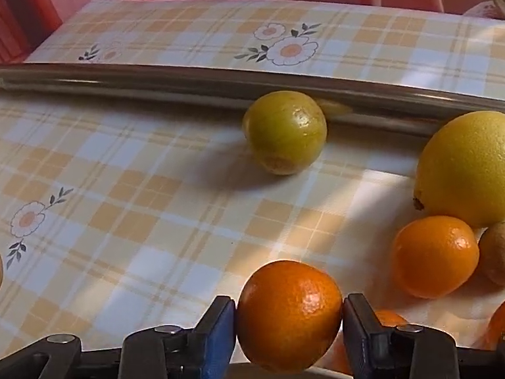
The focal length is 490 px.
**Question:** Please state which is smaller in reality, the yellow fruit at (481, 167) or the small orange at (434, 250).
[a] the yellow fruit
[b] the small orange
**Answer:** b

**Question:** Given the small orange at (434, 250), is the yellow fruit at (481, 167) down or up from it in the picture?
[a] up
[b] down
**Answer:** a

